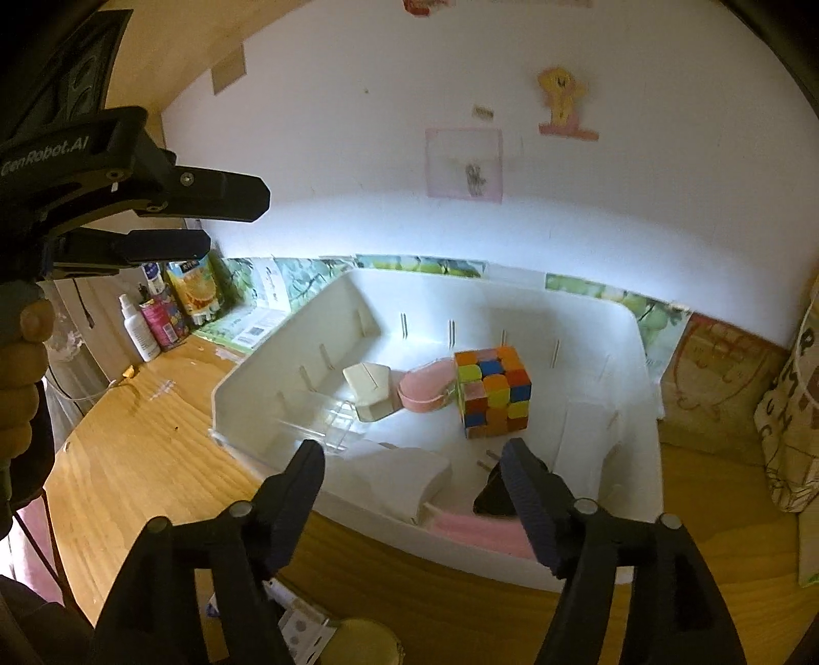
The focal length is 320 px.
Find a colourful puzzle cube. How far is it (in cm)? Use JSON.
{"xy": [493, 379], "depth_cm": 23.8}
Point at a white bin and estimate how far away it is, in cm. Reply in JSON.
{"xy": [578, 347], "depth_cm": 29.1}
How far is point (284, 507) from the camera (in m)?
0.075
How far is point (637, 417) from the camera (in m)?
0.177
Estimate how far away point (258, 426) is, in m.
0.259
